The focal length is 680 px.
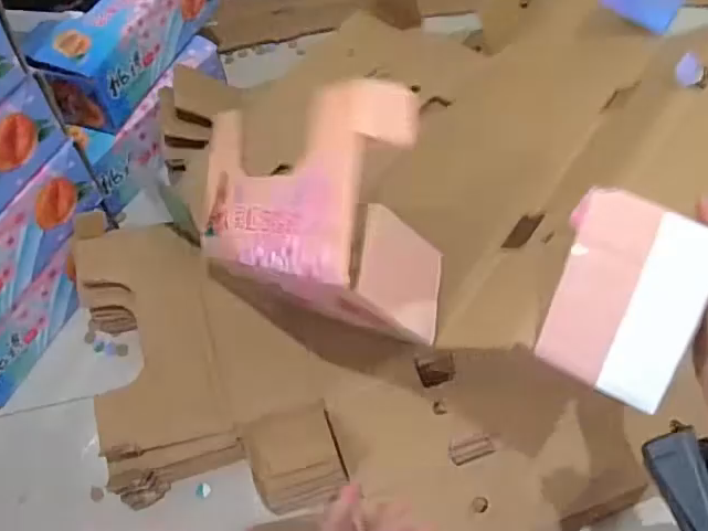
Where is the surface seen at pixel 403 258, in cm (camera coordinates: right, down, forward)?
(3.5, -0.5, 48.5)

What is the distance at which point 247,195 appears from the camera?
550 mm

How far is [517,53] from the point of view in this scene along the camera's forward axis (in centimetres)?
80.0

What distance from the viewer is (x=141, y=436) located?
601 millimetres

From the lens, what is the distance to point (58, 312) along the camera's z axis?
0.726 m

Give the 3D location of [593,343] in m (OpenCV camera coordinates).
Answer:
(0.133, 0.043, 0.359)

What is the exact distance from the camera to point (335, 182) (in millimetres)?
430

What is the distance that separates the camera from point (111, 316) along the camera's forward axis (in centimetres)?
69.9

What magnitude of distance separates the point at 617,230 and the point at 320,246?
0.638 feet

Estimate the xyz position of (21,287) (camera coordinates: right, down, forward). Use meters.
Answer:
(-0.356, 0.014, 0.658)

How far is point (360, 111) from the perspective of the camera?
420 mm

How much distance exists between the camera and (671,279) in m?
0.328

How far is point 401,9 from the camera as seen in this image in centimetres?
79.7
